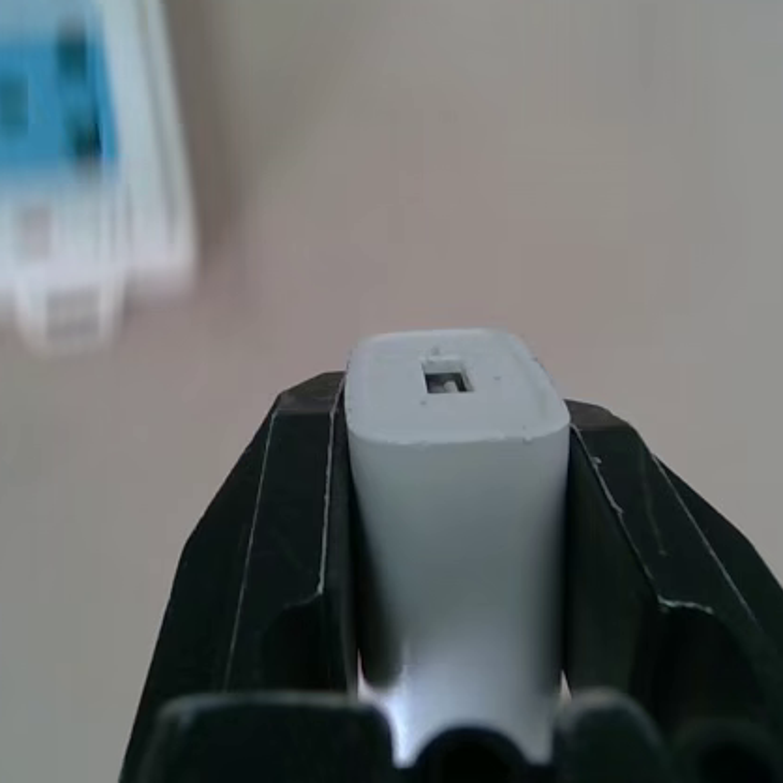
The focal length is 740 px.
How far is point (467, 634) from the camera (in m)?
0.075
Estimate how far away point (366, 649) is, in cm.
7.6
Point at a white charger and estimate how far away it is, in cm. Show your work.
Position in the image: (452, 484)
Opposite edges: (362, 546), (562, 543)
Span in the image = √((562 - 362)² + (546 - 543)²) = 200 px
Real span ≈ 2.0 cm
Depth = focal length · real span / span in the image = 740 · 2.0 / 200 = 7.4 cm
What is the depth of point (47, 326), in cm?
17.5
